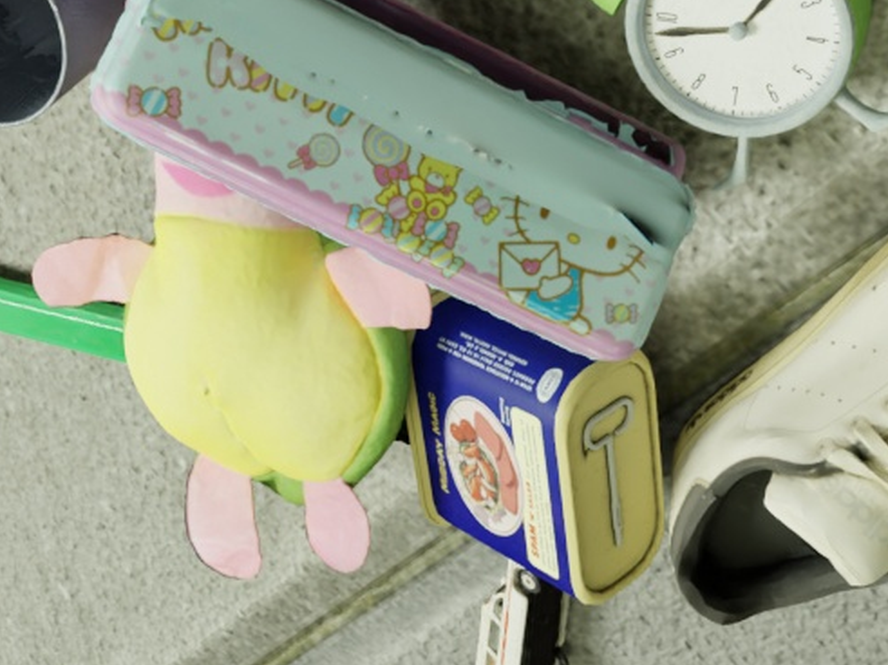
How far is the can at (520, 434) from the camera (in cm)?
67.6
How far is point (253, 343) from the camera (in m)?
0.640
